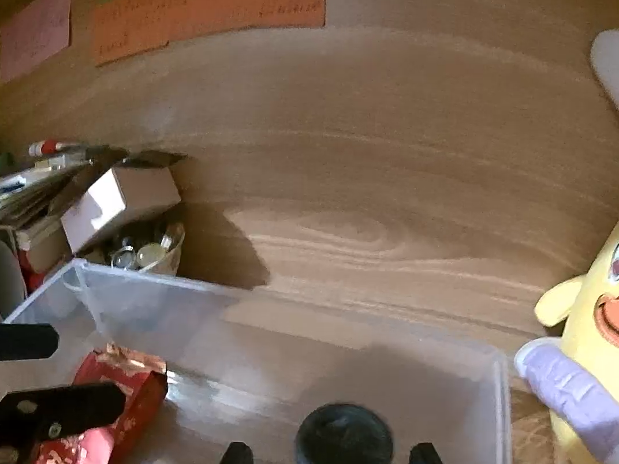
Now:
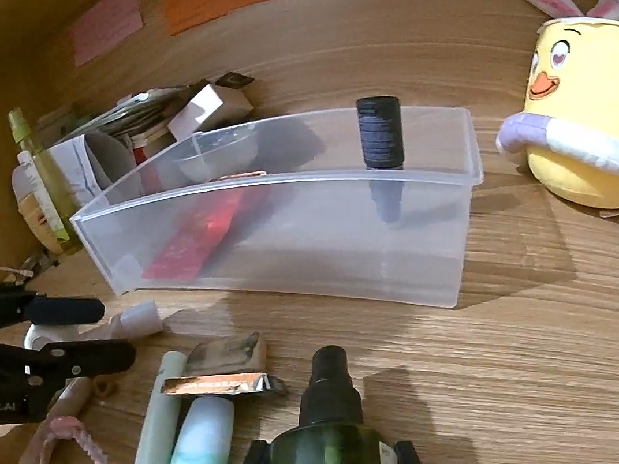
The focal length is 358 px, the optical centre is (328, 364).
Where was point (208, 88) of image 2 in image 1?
[111, 177]
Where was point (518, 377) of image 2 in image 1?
out of view
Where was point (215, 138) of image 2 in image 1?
[107, 279]
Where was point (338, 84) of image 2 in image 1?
[302, 190]
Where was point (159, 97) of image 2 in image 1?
[47, 180]
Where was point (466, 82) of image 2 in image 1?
[491, 226]
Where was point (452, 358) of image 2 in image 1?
out of view
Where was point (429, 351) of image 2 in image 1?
out of view
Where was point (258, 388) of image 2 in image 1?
out of view
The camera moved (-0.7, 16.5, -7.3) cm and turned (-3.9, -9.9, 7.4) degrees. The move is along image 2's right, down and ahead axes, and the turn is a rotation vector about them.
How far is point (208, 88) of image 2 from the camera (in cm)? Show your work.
Same point in image 1: (111, 177)
Lens distortion: too large to triangulate
Depth ≈ 27.4 cm
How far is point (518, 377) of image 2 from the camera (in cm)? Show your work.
Same point in image 1: out of view, so can't triangulate
Depth ≈ 14.2 cm
